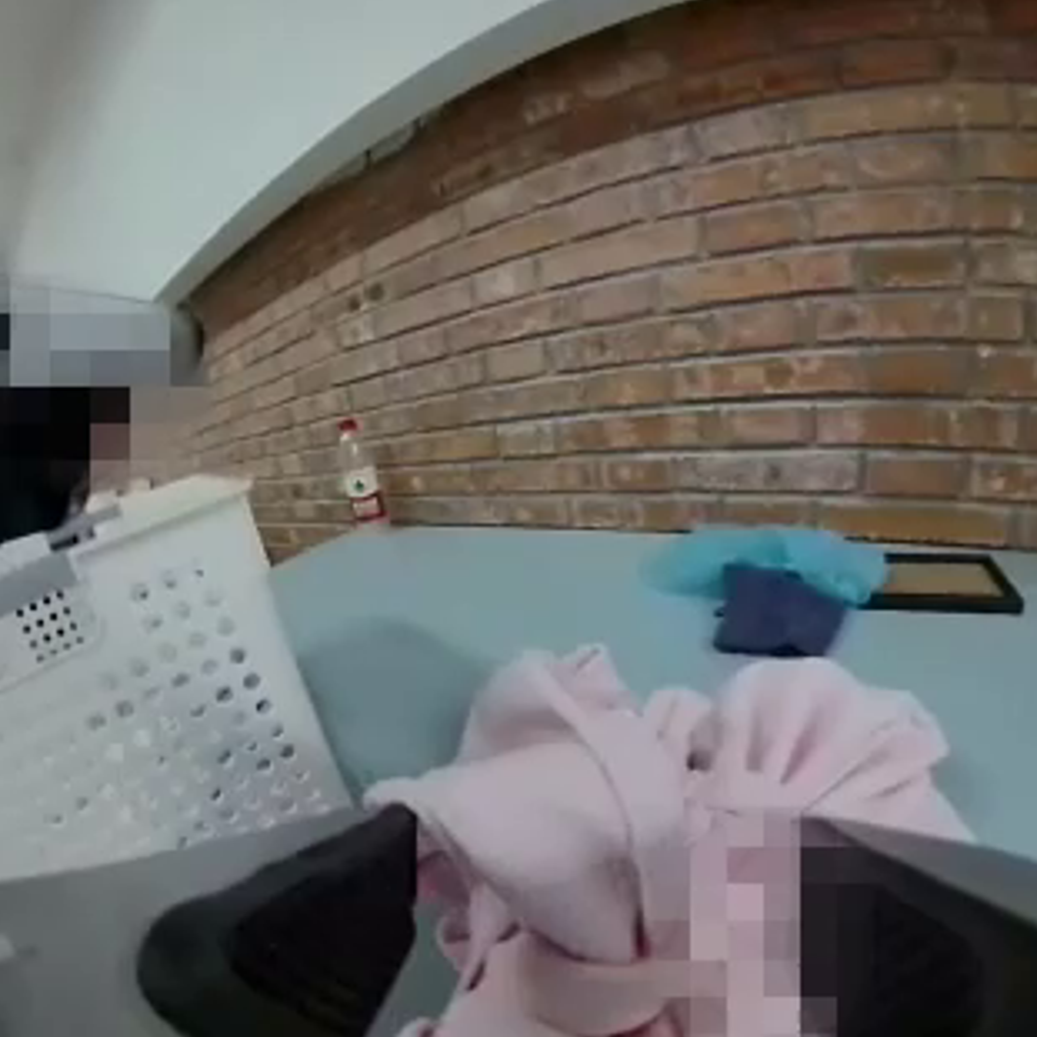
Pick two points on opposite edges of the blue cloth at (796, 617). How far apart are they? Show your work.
Actual size ≈ 9.9 cm
Edge pixels: (725, 607), (838, 623)
Size in pixels = √((838 - 725)² + (623 - 607)²) = 114 px
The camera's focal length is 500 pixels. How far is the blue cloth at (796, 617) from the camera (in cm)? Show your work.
Distance from the camera = focal length · actual size / size in pixels = 500 · 9.9 / 114 = 43.4 cm
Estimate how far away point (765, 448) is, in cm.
61.3
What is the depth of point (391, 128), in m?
0.597
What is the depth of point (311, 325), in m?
0.919
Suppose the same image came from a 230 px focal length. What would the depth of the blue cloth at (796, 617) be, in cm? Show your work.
Distance from the camera = focal length · actual size / size in pixels = 230 · 9.9 / 114 = 20.0 cm
